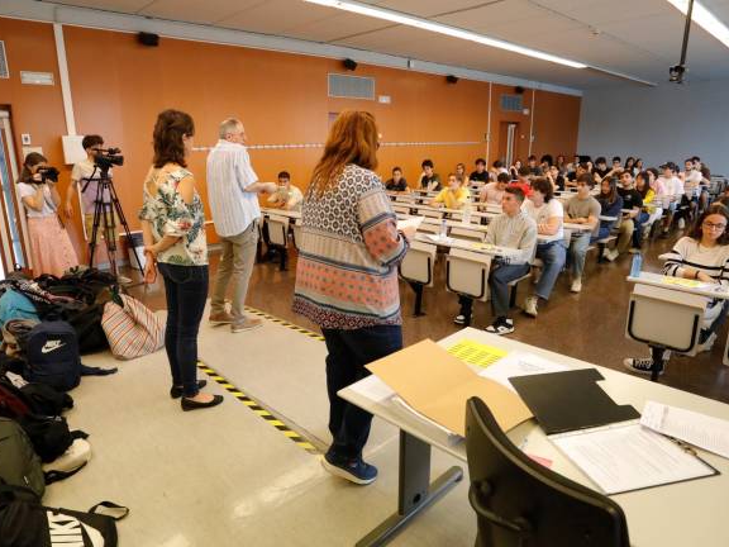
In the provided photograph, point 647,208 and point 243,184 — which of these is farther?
point 647,208

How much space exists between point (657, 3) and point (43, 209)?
23.3ft

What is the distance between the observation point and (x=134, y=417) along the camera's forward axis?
281 centimetres

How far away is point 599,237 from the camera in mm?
6448

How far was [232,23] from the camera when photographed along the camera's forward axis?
6759 mm

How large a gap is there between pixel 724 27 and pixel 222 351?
27.3 feet

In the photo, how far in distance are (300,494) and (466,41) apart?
795cm

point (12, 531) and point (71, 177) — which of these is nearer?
point (12, 531)

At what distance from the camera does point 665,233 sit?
29.3 feet

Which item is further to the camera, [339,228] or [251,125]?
[251,125]

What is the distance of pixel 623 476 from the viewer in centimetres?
118

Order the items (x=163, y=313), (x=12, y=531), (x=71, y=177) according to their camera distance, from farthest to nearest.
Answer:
(x=71, y=177), (x=163, y=313), (x=12, y=531)

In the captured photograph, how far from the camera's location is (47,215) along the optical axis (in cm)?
476

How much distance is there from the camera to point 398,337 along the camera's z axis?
196 centimetres

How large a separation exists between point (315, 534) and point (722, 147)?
16.8 m

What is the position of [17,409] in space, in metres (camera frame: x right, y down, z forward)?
(-1.82, 0.71, 2.55)

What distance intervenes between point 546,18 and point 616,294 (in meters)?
3.81

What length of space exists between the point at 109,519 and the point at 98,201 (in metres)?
3.68

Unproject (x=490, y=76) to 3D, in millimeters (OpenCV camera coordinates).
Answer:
(3061, -4807, 12347)

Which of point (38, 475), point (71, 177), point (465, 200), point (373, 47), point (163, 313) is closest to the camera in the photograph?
point (38, 475)

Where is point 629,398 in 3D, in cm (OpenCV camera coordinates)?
(79, 37, 153)

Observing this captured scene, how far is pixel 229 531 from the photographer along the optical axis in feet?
6.61

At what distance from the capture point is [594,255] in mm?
7389
